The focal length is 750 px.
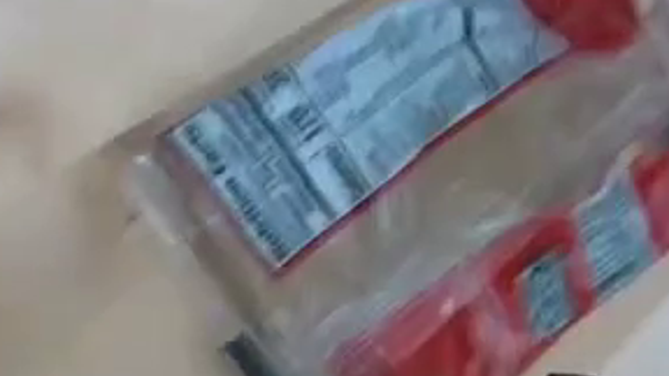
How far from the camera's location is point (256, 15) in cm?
19.2

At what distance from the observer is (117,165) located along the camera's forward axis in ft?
0.551

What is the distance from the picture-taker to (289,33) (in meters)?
0.196

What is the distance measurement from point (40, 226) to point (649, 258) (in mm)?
176

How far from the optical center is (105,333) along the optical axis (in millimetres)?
161

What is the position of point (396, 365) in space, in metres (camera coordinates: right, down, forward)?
(0.015, 0.044, 0.182)

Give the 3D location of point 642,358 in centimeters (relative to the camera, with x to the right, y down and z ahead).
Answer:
(9.9, 5.6, 24.7)

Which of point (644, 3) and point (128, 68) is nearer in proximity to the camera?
point (128, 68)

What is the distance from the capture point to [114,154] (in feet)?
0.551

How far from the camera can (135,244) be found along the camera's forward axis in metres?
0.167

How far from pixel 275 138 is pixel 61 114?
0.048 meters

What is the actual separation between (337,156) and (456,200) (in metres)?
0.036

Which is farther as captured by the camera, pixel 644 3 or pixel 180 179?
pixel 644 3

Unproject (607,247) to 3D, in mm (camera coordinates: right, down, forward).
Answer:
(78, 18, 224)

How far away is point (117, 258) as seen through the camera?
0.165 m

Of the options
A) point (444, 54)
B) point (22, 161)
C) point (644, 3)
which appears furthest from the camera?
point (644, 3)

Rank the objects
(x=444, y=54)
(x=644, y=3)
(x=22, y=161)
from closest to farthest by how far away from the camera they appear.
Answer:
(x=22, y=161)
(x=444, y=54)
(x=644, y=3)

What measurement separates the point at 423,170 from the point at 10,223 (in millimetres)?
100

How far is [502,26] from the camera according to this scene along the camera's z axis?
21.4 centimetres

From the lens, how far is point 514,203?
0.207m

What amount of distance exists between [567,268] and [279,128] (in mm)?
94

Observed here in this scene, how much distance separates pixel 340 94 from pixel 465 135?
0.125 feet
